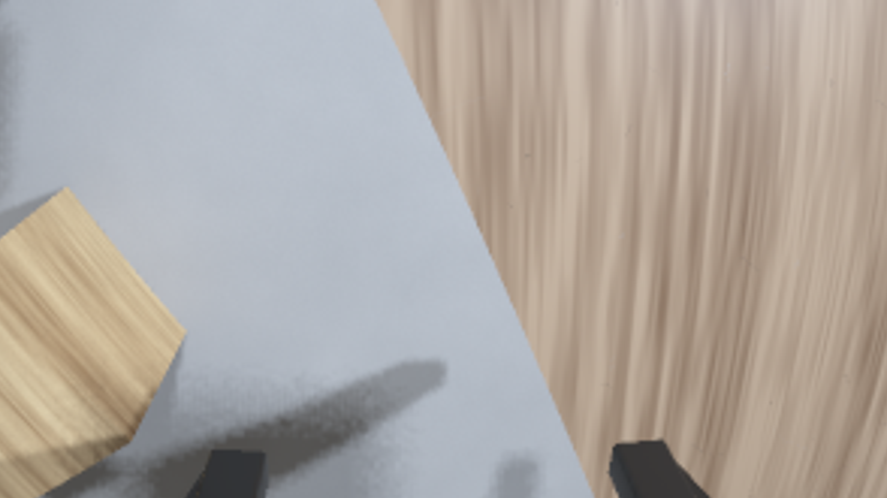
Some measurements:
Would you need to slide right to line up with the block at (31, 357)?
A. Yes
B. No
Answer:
B
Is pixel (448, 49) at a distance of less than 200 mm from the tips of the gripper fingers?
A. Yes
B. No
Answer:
A
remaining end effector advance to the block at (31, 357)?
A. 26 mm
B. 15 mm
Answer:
B
